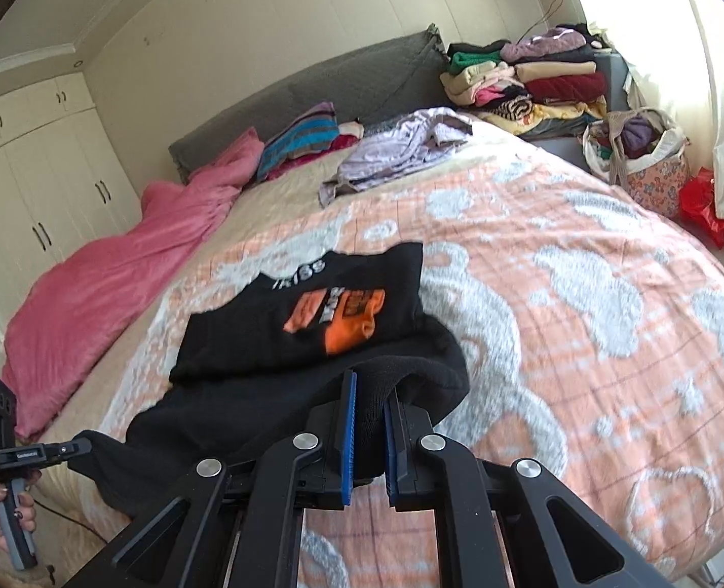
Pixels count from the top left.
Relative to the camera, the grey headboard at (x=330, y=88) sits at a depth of 1.752 m.
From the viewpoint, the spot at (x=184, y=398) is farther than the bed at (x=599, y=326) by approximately 0.121 m.
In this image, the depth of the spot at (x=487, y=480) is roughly 0.062 m.
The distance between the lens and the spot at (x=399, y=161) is 0.816 m.
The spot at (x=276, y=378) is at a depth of 0.322 m.
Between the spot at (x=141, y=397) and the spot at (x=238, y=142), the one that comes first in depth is the spot at (x=141, y=397).
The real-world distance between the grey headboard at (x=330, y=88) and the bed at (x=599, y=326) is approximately 2.122 m.
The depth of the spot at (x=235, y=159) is 1.691 m.
